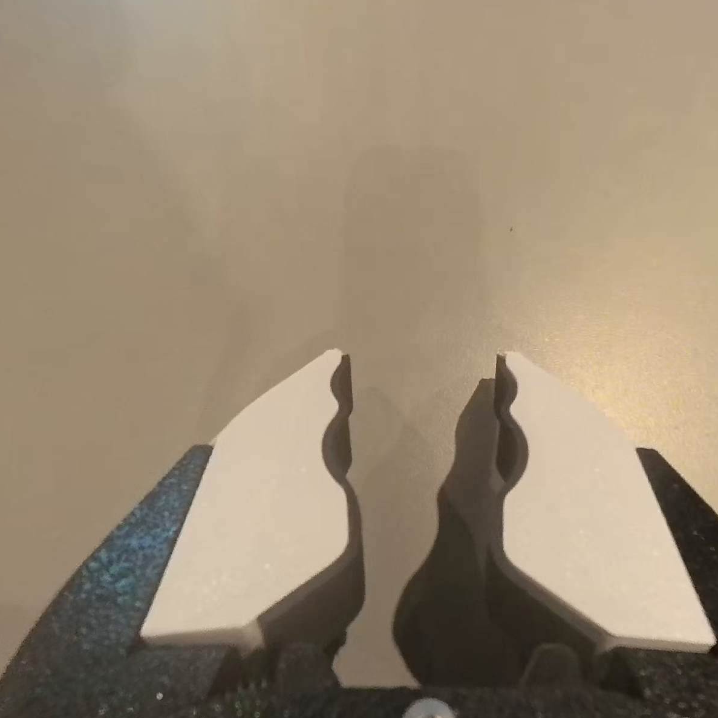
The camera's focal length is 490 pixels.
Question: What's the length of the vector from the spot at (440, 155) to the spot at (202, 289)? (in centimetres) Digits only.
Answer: 10

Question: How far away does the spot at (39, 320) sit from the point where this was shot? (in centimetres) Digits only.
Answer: 18

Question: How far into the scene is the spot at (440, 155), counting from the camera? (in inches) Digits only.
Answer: 7

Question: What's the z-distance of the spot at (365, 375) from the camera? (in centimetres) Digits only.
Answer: 16

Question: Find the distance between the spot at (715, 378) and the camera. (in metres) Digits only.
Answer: 0.14

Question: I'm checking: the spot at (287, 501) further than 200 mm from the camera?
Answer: no

